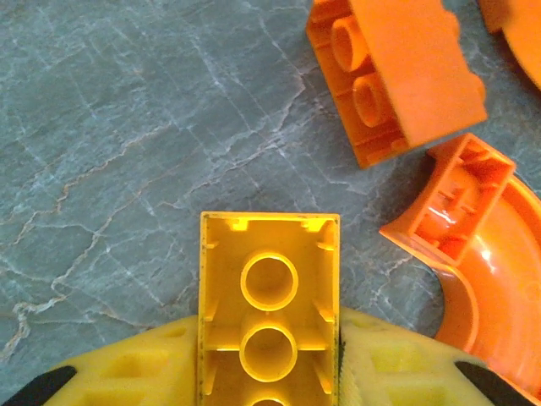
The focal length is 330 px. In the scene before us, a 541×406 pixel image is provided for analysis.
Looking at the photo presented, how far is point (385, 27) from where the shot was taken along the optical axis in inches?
2.82

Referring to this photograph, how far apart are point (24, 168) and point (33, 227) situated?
0.017 metres

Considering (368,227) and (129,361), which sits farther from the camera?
(368,227)

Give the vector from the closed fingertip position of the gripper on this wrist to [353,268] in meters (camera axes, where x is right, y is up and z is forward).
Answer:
(0.025, 0.015, 0.007)

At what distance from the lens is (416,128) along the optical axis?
0.232 feet

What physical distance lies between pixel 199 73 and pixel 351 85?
0.149 feet

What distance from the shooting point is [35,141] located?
0.315ft

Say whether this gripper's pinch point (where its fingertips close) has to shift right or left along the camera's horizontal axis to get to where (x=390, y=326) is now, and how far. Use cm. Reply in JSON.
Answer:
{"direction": "right", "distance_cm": 2.8}

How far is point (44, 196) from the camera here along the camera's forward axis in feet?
0.313

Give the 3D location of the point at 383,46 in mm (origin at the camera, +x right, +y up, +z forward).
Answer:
(25, 34, 71)

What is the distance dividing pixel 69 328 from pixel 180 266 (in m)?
0.036

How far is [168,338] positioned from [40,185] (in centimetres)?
6.0

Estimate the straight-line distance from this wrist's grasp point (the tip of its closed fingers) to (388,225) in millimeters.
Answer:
45

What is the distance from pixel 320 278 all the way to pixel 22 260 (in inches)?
3.31

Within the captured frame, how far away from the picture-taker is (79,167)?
0.316 feet

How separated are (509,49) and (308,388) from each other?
12.0 centimetres

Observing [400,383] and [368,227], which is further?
[368,227]

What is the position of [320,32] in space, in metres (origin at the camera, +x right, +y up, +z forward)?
(0.016, 0.051, 0.099)

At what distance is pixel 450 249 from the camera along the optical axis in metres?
0.086

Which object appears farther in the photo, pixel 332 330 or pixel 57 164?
pixel 57 164

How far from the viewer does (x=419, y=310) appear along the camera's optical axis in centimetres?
10.1

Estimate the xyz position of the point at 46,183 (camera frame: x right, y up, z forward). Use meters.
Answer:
(-0.064, 0.006, 0.096)

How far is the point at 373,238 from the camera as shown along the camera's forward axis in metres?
0.101

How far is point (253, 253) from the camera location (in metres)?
0.081
